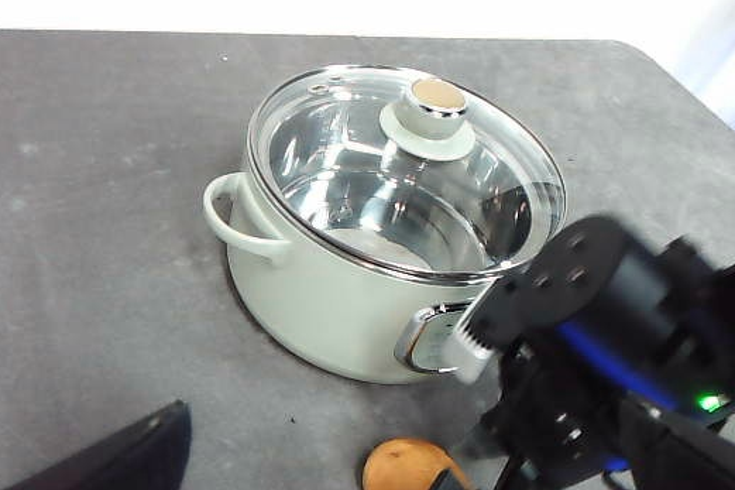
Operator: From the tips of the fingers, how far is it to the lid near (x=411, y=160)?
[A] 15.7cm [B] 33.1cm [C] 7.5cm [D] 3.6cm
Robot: B
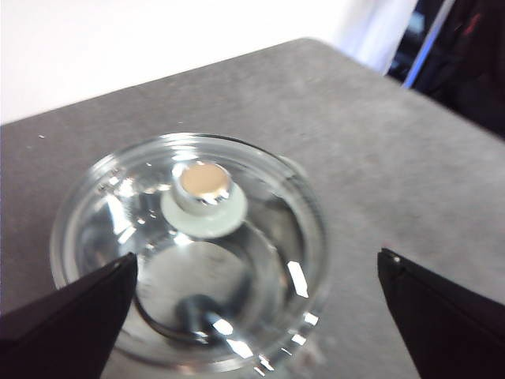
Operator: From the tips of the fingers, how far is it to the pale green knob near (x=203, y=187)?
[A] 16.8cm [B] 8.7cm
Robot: A
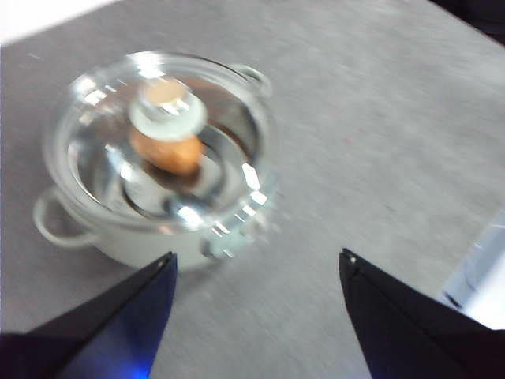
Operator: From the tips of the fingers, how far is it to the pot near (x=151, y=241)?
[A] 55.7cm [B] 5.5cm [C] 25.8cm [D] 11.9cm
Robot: C
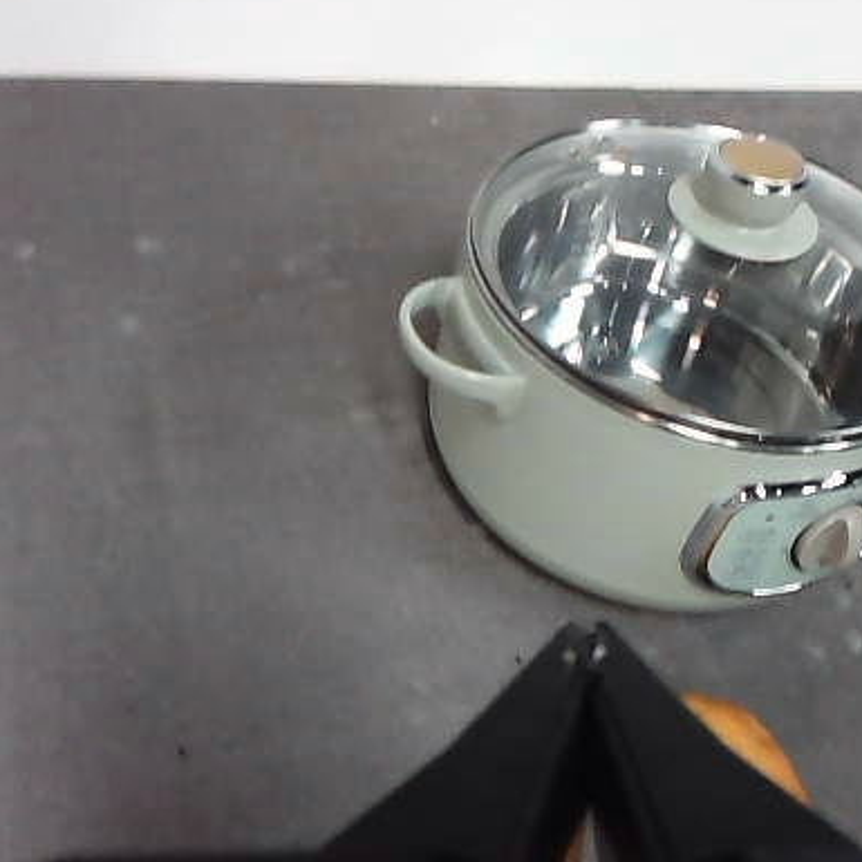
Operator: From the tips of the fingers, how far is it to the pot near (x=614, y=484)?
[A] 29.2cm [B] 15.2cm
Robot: A
